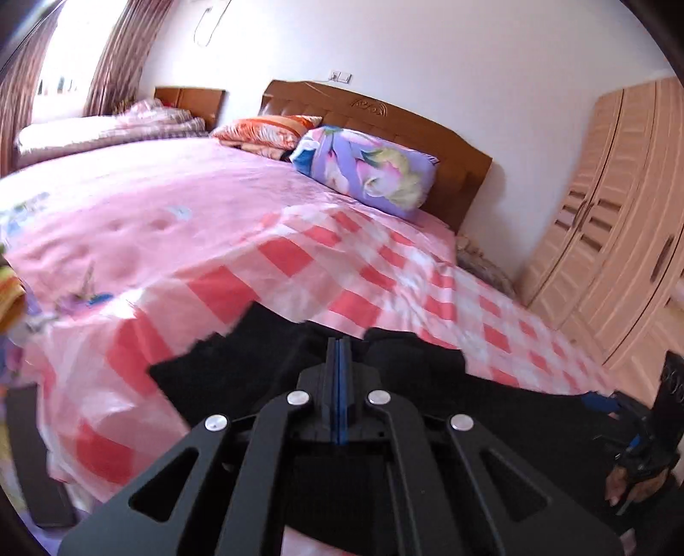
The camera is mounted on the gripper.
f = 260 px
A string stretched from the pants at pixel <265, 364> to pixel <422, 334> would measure 0.21 m.
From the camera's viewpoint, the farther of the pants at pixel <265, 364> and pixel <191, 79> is pixel <191, 79>.
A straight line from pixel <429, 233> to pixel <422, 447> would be 1.24 m long.
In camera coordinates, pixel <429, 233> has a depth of 1.20 m.
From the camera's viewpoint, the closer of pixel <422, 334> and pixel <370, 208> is pixel <422, 334>.
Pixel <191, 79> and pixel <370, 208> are 2.69 m apart.
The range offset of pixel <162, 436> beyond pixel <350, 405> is 0.04 m.
